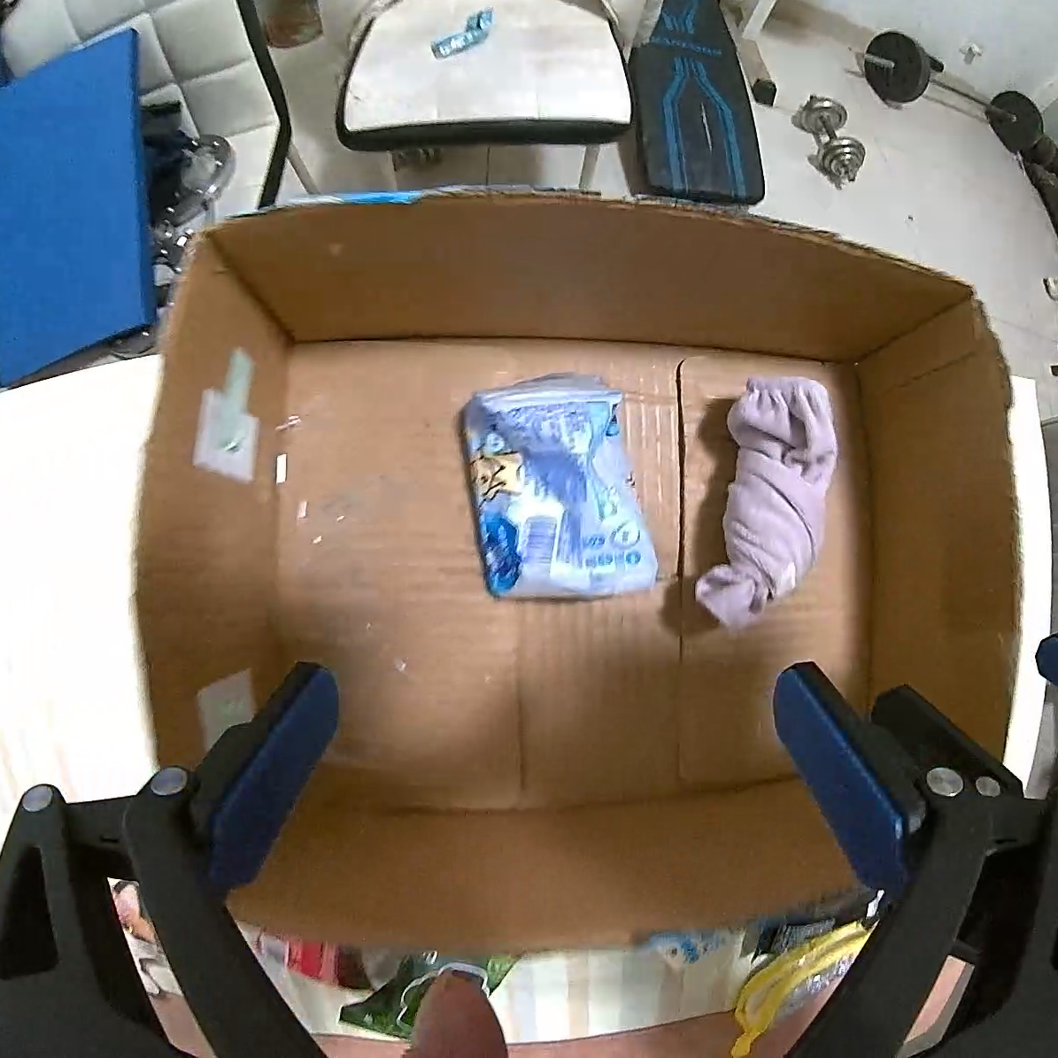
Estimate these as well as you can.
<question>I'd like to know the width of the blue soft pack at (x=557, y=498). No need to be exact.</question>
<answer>Approx. 67 mm</answer>
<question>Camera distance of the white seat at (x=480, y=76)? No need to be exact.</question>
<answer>Approx. 582 mm</answer>
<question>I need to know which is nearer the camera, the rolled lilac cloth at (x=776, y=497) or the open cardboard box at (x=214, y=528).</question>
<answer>The open cardboard box</answer>
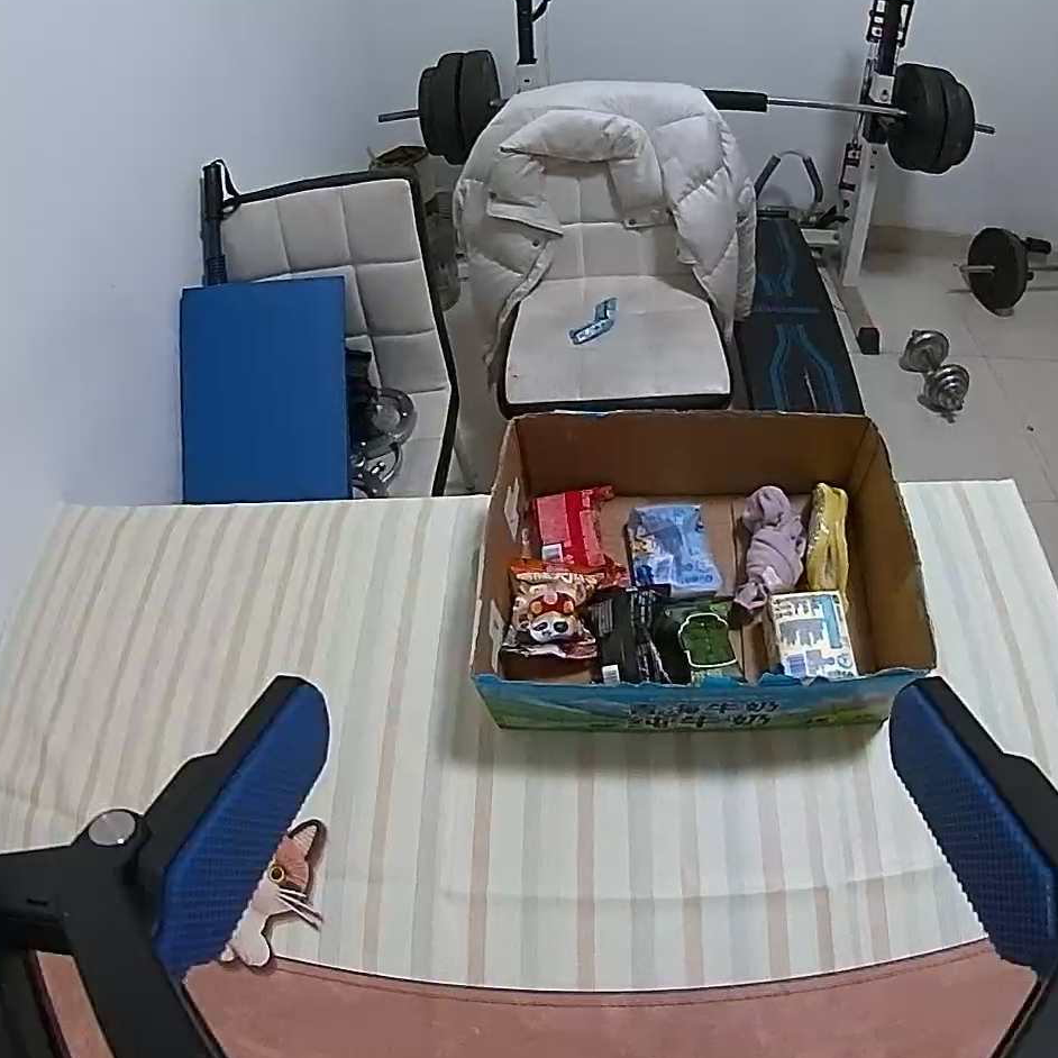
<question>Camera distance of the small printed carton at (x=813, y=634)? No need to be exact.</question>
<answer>Approx. 497 mm</answer>
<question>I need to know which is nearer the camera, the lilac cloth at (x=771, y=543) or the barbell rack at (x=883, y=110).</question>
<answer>The lilac cloth</answer>
